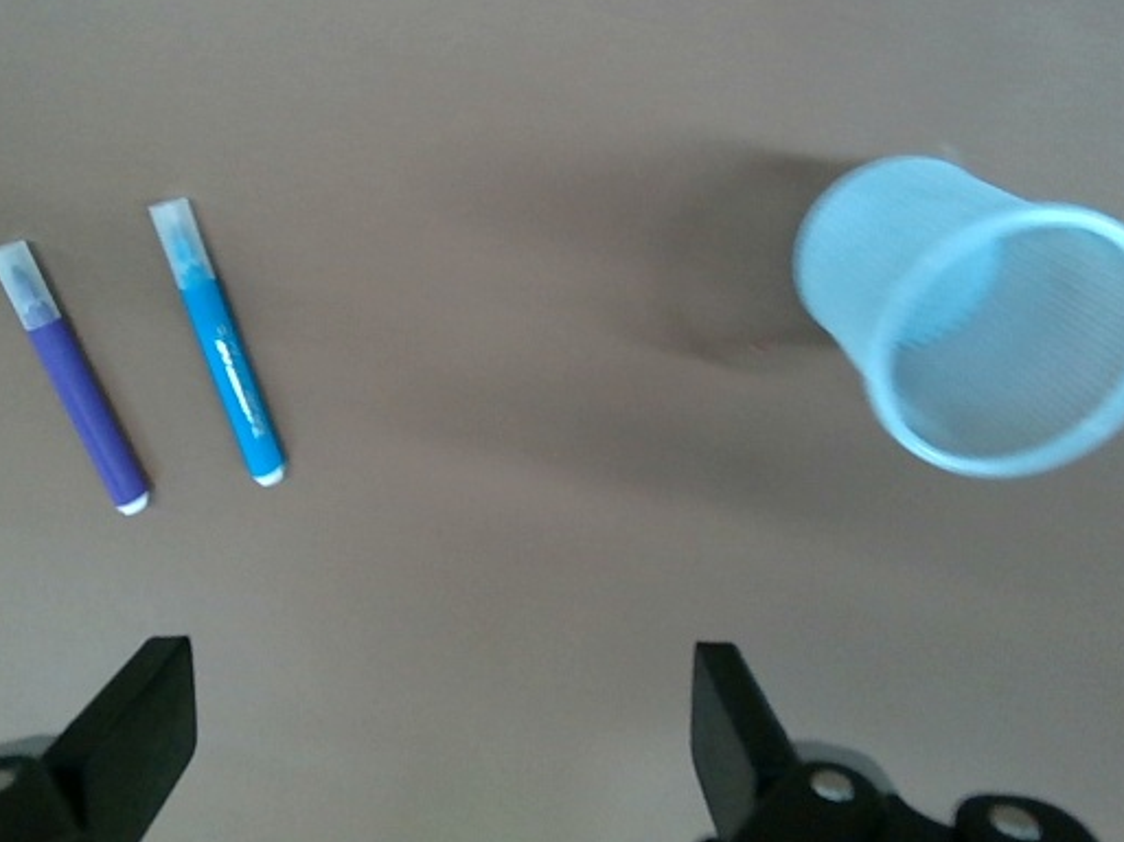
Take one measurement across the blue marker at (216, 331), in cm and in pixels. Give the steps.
Physical span ≈ 13.3 cm
Edge pixels: (167, 202), (273, 483)
Apparent span = √((273 − 167)² + (483 − 202)²) = 300 px
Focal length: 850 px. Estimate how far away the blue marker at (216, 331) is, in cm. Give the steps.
Distance from the camera = focal length × physical span ÷ apparent span = 850 × 13.3 ÷ 300 = 37.7 cm
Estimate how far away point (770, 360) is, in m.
0.368
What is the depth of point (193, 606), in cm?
43.1
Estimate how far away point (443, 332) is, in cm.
36.7
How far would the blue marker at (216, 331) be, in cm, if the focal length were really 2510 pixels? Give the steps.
Distance from the camera = focal length × physical span ÷ apparent span = 2510 × 13.3 ÷ 300 = 111.3 cm
